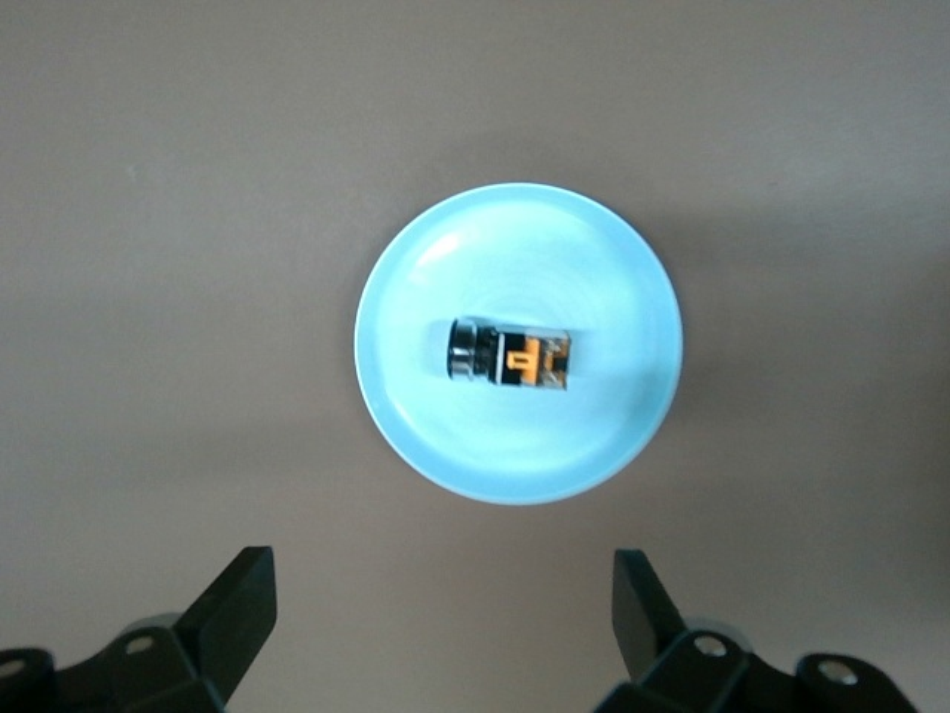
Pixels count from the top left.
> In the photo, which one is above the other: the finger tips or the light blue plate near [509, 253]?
the light blue plate near [509, 253]
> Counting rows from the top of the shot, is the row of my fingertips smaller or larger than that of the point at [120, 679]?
smaller
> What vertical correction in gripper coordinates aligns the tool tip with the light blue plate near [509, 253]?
up 11.0cm
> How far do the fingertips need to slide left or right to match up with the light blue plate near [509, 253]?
right 2.7cm
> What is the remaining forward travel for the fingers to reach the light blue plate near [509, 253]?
roughly 17.3cm
